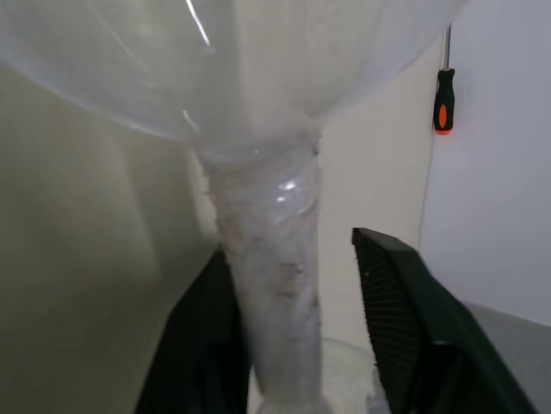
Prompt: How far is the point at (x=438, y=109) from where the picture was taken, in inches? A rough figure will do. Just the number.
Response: 21

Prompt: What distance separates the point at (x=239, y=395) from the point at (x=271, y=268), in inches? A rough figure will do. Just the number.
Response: 1

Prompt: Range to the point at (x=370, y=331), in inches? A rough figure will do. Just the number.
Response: 3

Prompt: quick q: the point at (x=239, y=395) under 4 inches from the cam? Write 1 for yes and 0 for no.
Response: 1

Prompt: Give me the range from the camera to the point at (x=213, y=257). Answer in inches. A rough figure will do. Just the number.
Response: 3

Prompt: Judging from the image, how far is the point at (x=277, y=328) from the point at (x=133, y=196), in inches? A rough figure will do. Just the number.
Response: 2

